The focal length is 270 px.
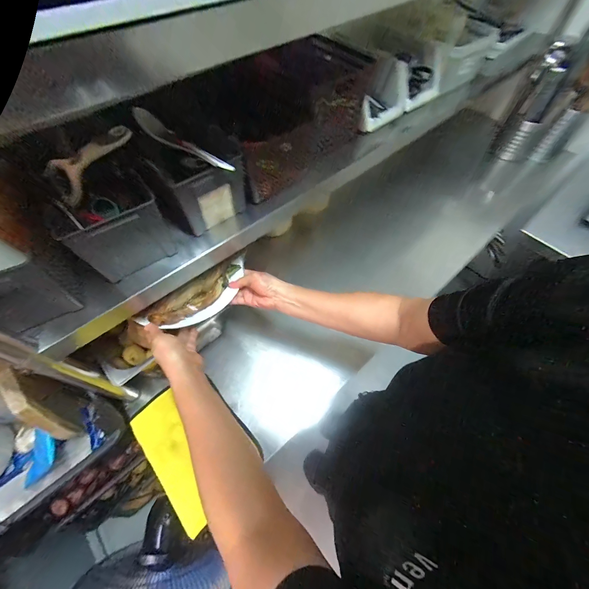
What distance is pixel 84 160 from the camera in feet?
1.353

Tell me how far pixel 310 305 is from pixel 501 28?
982mm

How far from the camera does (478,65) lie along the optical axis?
2.686 feet

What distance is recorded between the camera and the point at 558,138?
1.087 meters

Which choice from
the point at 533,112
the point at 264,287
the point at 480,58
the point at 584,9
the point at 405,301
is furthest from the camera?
the point at 533,112

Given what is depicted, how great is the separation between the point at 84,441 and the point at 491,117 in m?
1.802

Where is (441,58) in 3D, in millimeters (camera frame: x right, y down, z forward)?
(378, -609, 688)

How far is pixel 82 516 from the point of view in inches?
34.07

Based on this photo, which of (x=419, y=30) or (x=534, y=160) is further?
(x=534, y=160)

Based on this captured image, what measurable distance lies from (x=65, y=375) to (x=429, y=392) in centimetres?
77.7

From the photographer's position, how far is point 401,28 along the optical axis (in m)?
0.679

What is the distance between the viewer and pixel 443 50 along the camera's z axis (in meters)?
0.669

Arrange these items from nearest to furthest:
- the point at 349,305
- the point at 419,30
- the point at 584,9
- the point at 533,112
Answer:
the point at 349,305 < the point at 419,30 < the point at 584,9 < the point at 533,112

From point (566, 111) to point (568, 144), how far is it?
4.77 inches

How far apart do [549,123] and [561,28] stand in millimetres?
406

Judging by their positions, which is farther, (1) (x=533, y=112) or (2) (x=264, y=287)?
(1) (x=533, y=112)

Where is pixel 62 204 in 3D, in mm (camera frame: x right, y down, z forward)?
(-352, -137, 405)

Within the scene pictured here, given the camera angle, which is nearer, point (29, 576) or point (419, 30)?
point (419, 30)

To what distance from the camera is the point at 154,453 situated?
1.831ft

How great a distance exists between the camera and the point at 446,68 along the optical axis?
723mm

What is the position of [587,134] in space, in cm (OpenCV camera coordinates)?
(116.9, -63.9, 106.5)

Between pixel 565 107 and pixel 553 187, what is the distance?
0.983 feet

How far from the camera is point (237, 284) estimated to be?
0.536 m
